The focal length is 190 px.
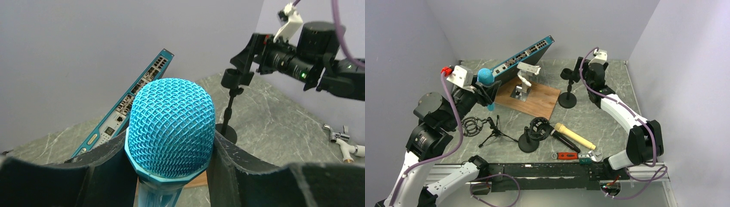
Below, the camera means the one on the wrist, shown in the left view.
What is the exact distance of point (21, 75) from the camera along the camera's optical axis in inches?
22.07

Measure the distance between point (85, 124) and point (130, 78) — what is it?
262 millimetres

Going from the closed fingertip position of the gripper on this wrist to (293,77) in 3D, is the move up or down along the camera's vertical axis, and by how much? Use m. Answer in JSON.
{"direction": "up", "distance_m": 0.079}

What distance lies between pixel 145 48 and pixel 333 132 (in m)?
0.786

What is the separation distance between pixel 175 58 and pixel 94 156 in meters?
0.765

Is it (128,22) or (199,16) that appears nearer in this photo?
(128,22)

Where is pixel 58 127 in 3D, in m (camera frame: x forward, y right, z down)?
(0.726, -0.489, 0.090)

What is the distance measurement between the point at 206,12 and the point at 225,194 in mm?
796

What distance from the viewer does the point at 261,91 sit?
906 millimetres

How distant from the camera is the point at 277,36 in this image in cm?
43.0

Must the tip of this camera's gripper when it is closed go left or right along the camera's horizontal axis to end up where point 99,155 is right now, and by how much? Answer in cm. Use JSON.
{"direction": "left", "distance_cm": 3.0}

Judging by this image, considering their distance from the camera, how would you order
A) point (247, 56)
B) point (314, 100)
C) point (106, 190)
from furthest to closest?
point (314, 100)
point (247, 56)
point (106, 190)

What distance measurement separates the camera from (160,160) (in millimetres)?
84

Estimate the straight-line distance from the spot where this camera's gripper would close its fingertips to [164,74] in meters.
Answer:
0.705

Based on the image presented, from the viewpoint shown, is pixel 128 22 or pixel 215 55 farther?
pixel 215 55

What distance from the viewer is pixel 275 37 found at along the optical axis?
0.432 meters

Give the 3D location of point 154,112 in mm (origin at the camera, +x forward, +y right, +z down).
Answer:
(82, -12, 4)

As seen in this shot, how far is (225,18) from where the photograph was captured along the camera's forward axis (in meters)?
0.813

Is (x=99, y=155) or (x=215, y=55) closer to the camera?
(x=99, y=155)

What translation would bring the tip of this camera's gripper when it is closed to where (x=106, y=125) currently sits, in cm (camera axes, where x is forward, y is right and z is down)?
(23.0, -14.7, 2.6)

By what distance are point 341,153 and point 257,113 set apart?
12.38 inches

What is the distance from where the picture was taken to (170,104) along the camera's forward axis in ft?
0.271

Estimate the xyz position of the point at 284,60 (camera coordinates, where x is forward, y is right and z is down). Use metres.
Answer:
(0.420, 0.233, -0.100)

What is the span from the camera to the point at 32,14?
49.0cm

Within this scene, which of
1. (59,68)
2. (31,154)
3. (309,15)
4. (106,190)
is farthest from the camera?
(309,15)

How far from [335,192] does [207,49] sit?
889 mm

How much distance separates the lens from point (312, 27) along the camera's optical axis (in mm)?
348
